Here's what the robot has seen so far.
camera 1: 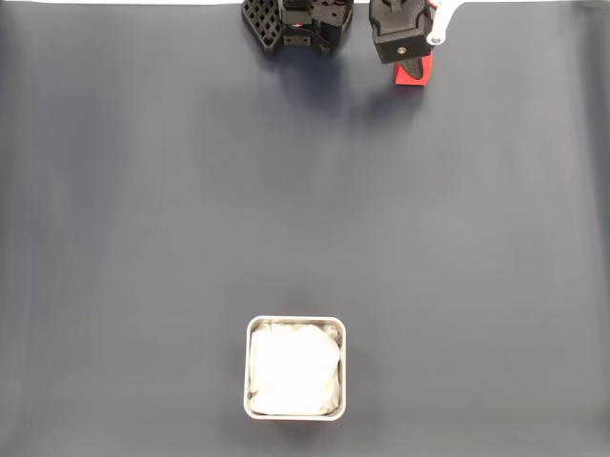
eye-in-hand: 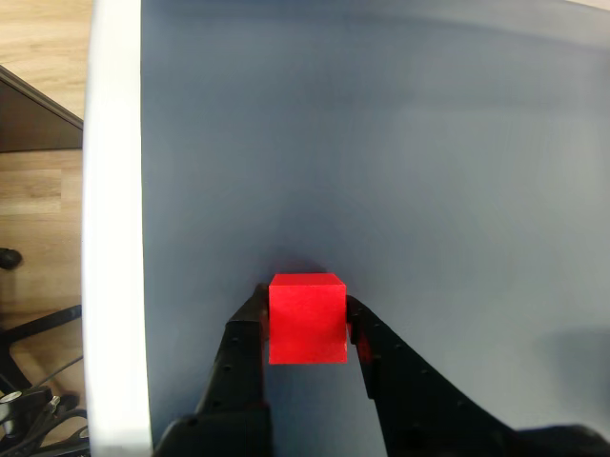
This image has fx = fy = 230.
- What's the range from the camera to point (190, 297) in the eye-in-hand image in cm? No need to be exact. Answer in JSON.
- {"value_cm": 16}
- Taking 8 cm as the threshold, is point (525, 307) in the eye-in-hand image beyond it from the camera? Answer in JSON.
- {"value": true}
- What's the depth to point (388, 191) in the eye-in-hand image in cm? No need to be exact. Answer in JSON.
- {"value_cm": 17}
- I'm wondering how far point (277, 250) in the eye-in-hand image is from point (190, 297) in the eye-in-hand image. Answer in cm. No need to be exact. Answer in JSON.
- {"value_cm": 7}
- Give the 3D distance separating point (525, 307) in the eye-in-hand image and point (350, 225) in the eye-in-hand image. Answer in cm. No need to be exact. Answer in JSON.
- {"value_cm": 15}
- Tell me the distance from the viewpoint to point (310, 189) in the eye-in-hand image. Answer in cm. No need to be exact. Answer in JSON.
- {"value_cm": 17}
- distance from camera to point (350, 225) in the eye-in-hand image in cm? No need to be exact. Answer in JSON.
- {"value_cm": 17}
